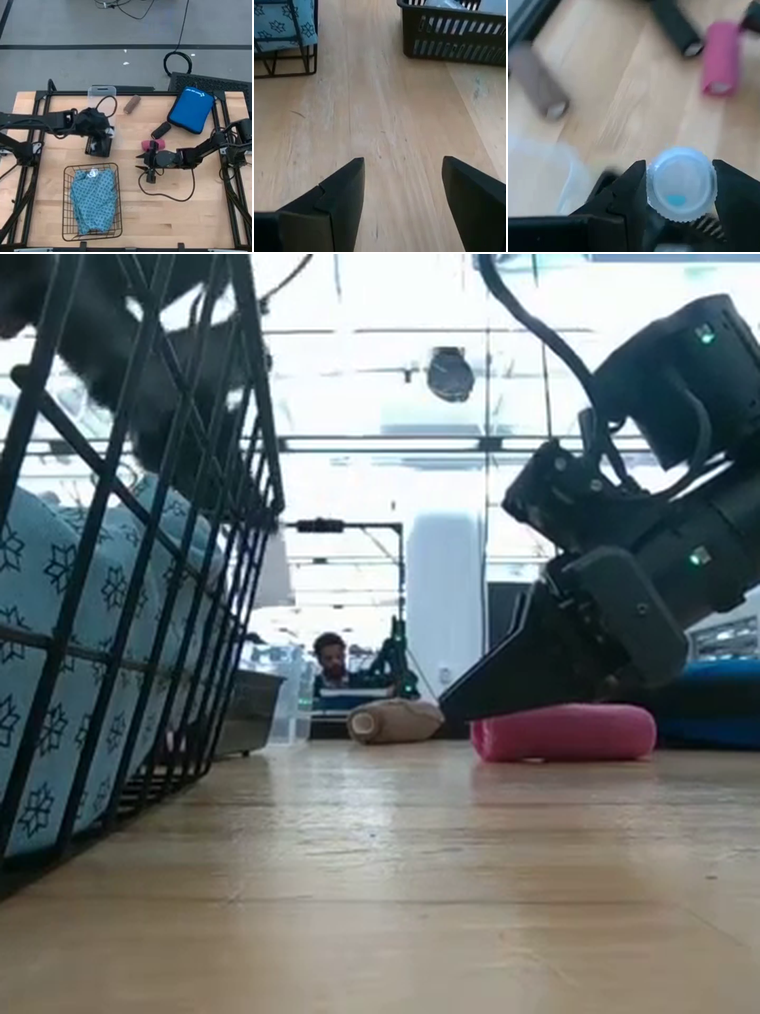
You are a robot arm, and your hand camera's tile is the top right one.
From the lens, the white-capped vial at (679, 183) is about 0.095 metres away.
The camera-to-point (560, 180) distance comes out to 0.264 metres.
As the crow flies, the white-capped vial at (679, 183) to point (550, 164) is 0.213 metres.
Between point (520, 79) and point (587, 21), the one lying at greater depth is point (587, 21).
